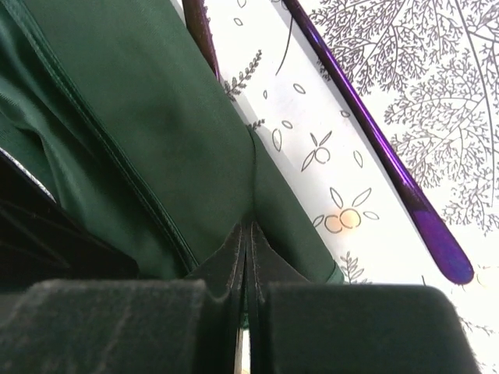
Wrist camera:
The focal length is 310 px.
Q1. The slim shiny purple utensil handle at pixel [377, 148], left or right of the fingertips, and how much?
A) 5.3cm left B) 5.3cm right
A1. B

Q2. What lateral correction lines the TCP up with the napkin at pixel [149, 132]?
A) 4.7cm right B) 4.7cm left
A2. B

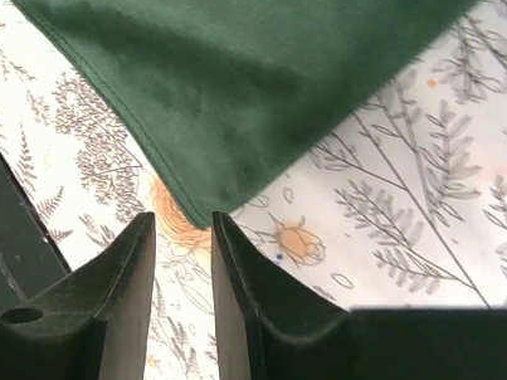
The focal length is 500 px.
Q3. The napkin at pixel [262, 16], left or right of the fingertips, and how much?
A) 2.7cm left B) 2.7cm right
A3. B

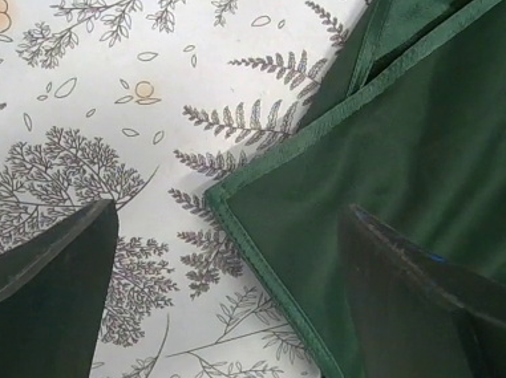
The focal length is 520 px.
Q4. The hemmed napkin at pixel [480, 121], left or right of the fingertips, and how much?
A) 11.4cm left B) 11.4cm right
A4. B

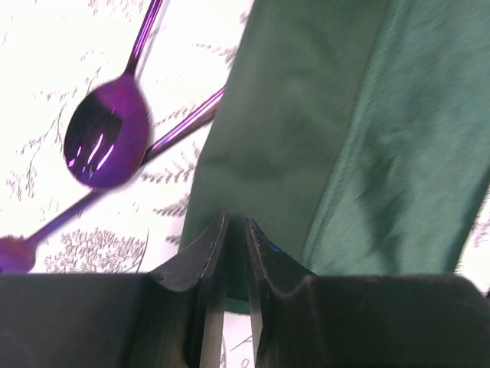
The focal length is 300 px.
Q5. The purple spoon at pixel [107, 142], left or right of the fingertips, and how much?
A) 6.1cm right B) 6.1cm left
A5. B

